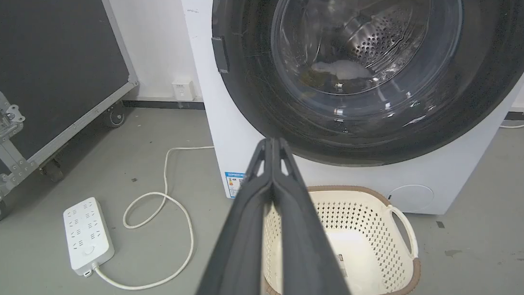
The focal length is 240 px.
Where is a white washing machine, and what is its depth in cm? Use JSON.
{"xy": [363, 58], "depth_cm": 44.7}
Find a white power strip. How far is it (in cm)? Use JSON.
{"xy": [88, 241], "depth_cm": 61.7}
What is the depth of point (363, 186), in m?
0.556
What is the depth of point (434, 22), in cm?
38.3
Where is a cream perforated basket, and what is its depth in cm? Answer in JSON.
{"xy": [378, 262], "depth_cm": 53.8}
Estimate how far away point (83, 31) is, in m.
0.847
